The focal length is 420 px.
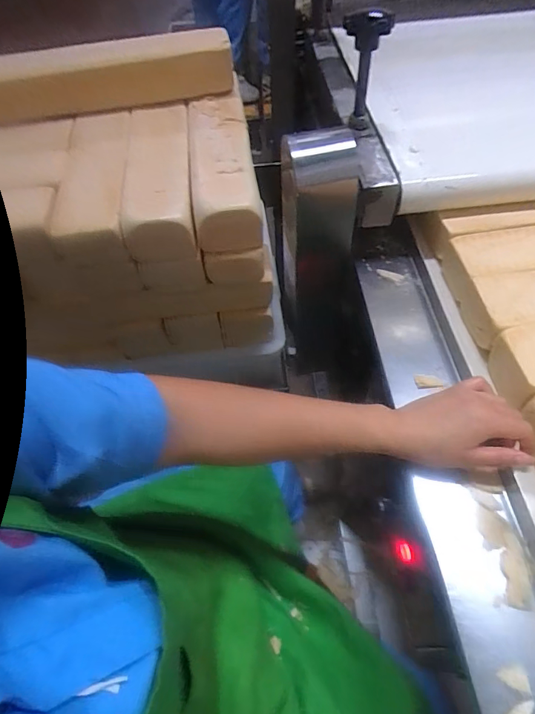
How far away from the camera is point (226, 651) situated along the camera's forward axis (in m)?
0.458

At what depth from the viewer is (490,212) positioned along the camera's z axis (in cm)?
55.8

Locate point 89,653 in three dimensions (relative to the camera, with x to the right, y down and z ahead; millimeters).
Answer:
(-108, 180, 256)

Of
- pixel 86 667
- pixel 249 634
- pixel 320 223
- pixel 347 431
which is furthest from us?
pixel 320 223

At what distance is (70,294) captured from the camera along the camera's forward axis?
0.547 m

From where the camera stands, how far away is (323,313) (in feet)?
2.908

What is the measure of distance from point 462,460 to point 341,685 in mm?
318

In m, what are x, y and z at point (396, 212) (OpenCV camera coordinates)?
(0.168, -0.188, 0.548)

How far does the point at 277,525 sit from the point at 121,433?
1.309 feet

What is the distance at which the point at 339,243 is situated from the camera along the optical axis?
27.91 inches

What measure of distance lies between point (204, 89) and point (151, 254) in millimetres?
279

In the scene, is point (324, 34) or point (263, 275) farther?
point (324, 34)

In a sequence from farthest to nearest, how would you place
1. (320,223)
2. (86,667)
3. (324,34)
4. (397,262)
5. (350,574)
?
(350,574) > (324,34) > (320,223) > (397,262) > (86,667)

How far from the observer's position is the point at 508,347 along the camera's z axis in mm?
437

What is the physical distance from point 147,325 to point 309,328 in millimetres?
423

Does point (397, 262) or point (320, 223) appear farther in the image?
point (320, 223)

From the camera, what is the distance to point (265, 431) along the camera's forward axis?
38.5cm

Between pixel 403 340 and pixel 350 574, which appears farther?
pixel 350 574

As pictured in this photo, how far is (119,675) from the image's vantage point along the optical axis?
254 millimetres

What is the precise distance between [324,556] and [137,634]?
38.55 inches

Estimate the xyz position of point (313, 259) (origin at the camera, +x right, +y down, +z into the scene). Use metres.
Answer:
(0.083, -0.177, 0.761)

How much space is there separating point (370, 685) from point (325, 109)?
3.171 feet

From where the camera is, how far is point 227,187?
48.3 cm
